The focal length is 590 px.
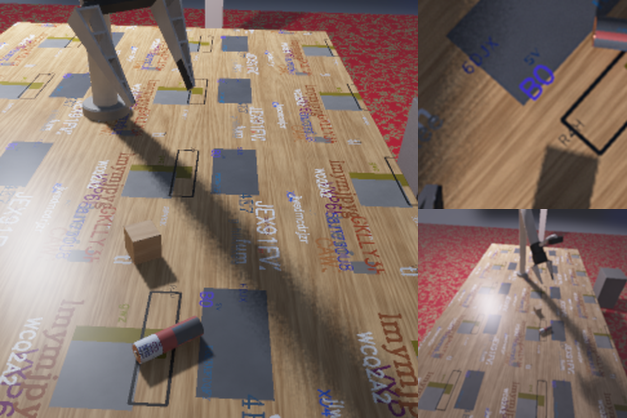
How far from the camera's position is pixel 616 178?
0.389 m

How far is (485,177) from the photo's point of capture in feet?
1.276

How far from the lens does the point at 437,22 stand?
1.323 ft

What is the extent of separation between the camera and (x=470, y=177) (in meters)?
0.389
